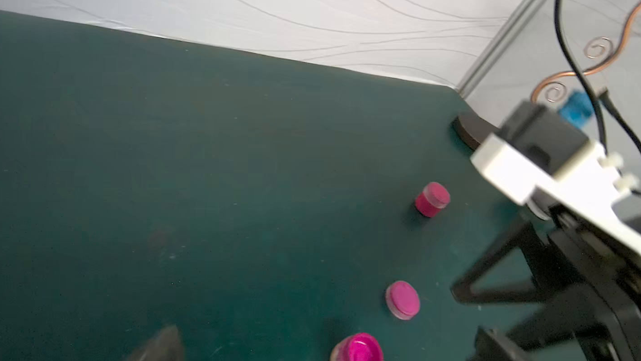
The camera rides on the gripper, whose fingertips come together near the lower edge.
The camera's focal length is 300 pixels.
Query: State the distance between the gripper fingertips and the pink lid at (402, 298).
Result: 22.8 cm
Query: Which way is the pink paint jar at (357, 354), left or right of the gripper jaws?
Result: right
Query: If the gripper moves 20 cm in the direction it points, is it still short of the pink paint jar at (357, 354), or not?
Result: nope
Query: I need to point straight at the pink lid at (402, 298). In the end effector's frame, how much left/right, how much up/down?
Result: right: 7.2 cm, then down: 15.0 cm
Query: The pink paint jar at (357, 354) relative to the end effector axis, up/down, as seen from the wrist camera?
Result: down: 13.4 cm
